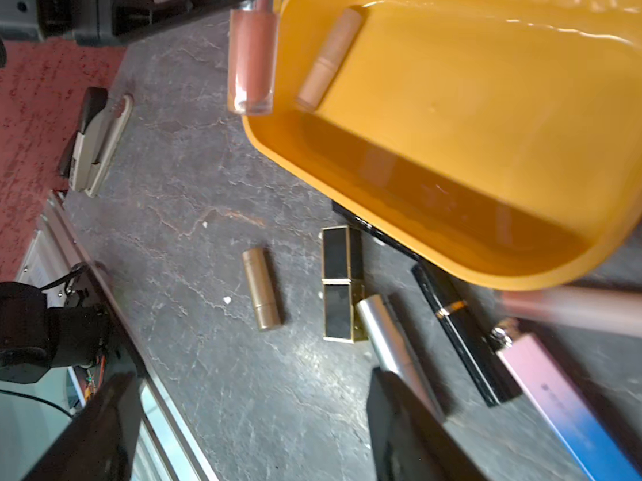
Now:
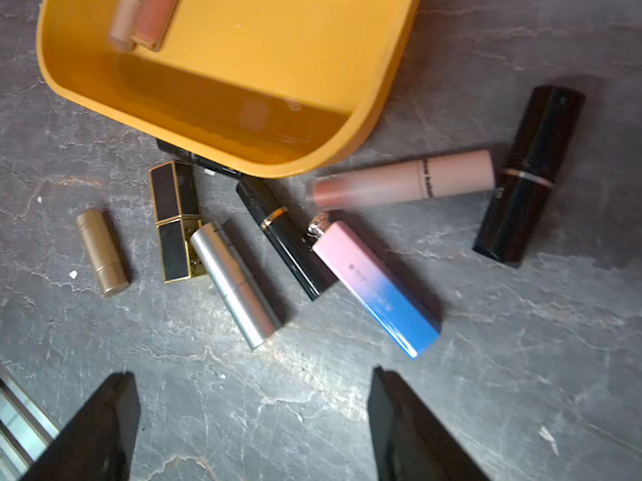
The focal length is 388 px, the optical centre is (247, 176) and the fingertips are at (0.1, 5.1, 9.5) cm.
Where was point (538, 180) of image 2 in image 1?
out of view
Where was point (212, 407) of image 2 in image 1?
[353, 472]
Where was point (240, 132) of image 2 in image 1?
[422, 213]
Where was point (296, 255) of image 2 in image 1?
[476, 355]
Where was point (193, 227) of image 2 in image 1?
[359, 292]
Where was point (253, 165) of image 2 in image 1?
[440, 257]
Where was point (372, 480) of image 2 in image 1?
out of view
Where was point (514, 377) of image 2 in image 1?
out of view
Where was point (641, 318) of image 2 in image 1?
out of view
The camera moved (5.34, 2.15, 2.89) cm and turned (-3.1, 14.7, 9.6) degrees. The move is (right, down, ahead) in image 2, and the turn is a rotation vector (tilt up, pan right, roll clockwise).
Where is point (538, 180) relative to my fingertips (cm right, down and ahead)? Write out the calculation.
In image 1: out of view, so can't triangulate
Estimated depth ~ 17.1 cm
Right of the camera = (x - centre x) * depth / focal length = (538 - 247) * 17.1 / 388 = 12.8 cm
Down from the camera = (y - centre y) * depth / focal length = (180 - 176) * 17.1 / 388 = 0.2 cm
From the fingertips = (right, down, depth) - fingertips = (12.8, 0.2, 17.1) - (0.1, 5.1, 9.5) = (12.7, -4.9, 7.6) cm
Is that point where the fingertips would close? no
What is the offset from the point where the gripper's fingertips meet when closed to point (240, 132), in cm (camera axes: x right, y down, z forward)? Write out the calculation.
In image 1: (422, 213)
Lens distortion: small
With the camera's turn undone = (422, 213) rotated by (3.1, -14.7, -9.6) degrees = (314, 170)
Shift in x = 314 - 240 = 74 px
Pixels from centre = 314 - 247 = 67 px
Depth = (focal length * move right - pixels from centre * move ahead) / shift = (388 * 5.34 - 67 * 2.89) / 74 = (2071.92 - 193.63) / 74 = 1878.29 / 74 = 25.4 cm
Right of the camera ~ -0.5 cm
Down from the camera ~ -2.7 cm
From the fingertips = (right, down, depth) - fingertips = (-0.5, -2.7, 25.4) - (0.1, 5.1, 9.5) = (-0.6, -7.8, 15.9) cm
Is that point where the fingertips would close? no
